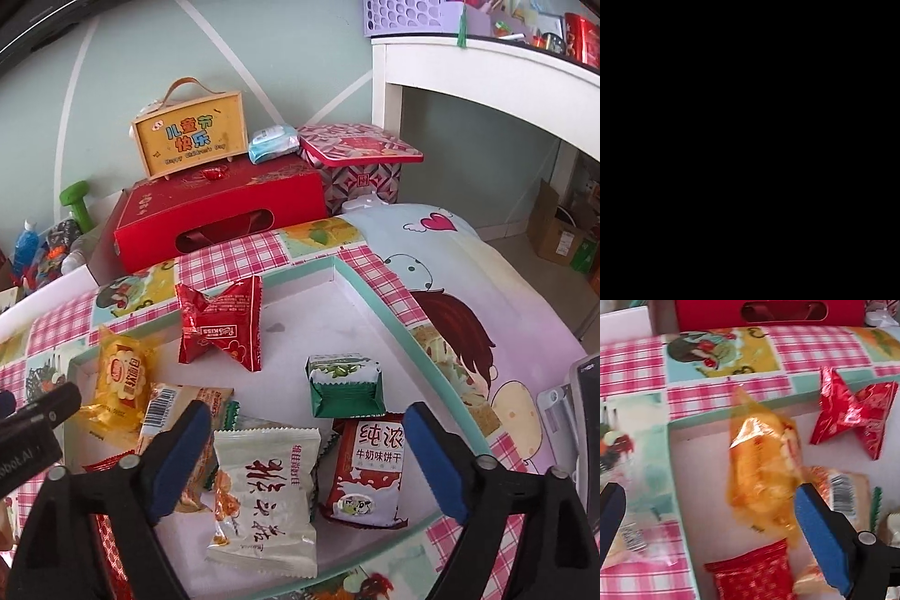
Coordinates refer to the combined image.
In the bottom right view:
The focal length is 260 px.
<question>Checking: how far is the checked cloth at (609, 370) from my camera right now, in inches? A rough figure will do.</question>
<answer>Around 9 inches.</answer>
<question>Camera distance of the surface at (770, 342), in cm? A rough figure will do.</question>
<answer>That's 28 centimeters.</answer>
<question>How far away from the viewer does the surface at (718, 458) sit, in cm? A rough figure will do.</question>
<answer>The surface at (718, 458) sits about 21 centimeters away.</answer>
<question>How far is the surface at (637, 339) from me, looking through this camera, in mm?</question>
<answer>Close to 270 millimeters.</answer>
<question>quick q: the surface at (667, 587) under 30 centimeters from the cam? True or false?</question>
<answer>True</answer>
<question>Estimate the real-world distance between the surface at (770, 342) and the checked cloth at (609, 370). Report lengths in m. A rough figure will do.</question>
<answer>Somewhere around 0.18 meters.</answer>
